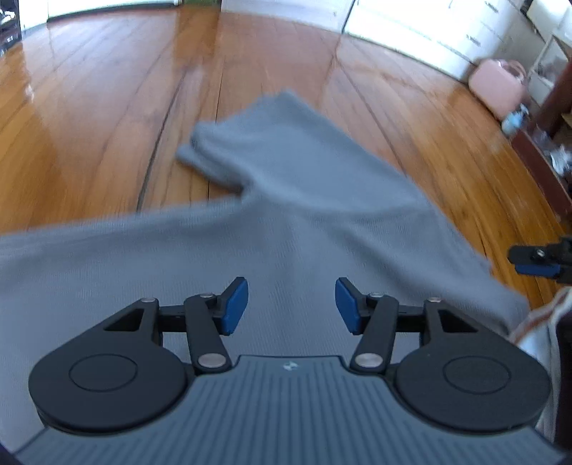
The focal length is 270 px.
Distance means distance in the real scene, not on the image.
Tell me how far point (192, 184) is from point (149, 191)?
0.153 feet

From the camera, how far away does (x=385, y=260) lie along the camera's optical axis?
25.8 centimetres

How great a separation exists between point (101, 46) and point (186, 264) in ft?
2.066

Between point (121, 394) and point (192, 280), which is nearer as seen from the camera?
point (121, 394)

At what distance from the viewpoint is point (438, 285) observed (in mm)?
253

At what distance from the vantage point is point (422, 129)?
0.485 meters

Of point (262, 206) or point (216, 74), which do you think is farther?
point (216, 74)

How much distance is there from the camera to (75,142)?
0.253m

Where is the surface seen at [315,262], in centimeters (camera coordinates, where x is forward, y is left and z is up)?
(24.4, -2.6, -3.1)

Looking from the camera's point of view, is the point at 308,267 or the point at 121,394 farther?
the point at 308,267

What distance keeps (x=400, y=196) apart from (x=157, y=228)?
27.8cm

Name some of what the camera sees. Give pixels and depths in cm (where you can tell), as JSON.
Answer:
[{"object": "grey knitted garment", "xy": [286, 200], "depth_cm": 27.1}, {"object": "striped cloth", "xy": [536, 322]}, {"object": "pink case", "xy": [497, 87], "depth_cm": 79.1}]

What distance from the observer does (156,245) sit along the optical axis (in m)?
0.213

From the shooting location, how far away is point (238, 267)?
22.4 centimetres

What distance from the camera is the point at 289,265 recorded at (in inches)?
9.31

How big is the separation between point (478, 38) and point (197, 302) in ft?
4.581

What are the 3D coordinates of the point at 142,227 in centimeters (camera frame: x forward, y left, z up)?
(21.7, 13.2, 0.1)

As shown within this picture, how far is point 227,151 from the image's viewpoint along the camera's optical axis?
0.936 feet
